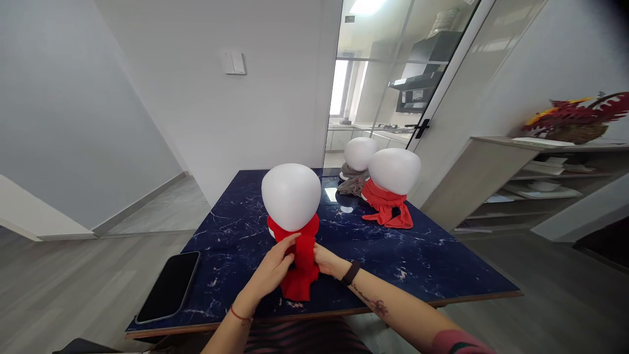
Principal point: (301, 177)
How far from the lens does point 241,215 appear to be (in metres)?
0.566

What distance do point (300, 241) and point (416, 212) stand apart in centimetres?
51.2

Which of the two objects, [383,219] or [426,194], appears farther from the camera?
[426,194]

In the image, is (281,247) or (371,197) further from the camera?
(371,197)

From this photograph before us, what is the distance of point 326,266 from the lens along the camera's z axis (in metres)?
0.346

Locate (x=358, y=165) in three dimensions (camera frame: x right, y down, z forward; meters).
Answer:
(0.264, -0.076, 0.711)

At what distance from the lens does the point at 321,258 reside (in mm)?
353

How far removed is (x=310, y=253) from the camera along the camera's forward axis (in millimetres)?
342

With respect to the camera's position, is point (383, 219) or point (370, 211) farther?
point (370, 211)

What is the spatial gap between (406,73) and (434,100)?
1.379 m

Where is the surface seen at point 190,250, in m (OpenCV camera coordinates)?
(-0.319, 0.279, 0.438)

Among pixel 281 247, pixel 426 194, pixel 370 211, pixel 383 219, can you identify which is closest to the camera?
pixel 281 247

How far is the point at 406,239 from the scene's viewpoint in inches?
18.48

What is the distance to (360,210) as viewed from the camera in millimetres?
594

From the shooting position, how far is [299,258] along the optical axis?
33.7 centimetres

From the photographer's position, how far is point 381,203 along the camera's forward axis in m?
0.581

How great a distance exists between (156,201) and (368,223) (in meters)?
2.404

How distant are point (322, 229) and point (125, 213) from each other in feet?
7.853

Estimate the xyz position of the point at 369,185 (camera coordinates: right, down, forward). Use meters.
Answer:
(0.275, 0.045, 0.621)

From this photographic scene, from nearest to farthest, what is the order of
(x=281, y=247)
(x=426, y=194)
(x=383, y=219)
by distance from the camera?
1. (x=281, y=247)
2. (x=383, y=219)
3. (x=426, y=194)

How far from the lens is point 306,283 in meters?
0.329

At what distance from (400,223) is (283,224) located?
41.3 centimetres

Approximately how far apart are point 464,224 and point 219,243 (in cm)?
200.7
